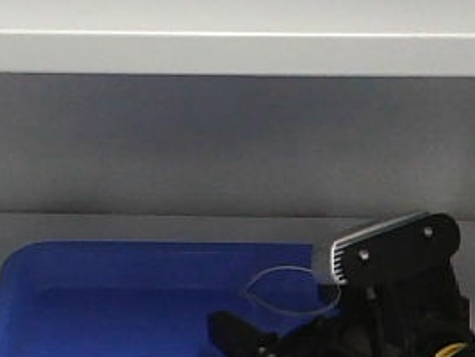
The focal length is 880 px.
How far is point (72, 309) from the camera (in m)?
0.672
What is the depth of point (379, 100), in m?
0.769
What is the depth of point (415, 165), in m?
0.793
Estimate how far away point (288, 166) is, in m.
0.798
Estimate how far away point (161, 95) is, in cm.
77.6
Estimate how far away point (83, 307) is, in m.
0.674
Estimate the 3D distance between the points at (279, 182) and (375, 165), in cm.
8.8
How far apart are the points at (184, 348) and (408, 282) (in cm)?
21.0
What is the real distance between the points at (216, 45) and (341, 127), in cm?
43.0
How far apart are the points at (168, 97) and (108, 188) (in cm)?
10.5
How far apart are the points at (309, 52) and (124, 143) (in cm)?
43.4
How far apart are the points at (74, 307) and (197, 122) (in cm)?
21.4
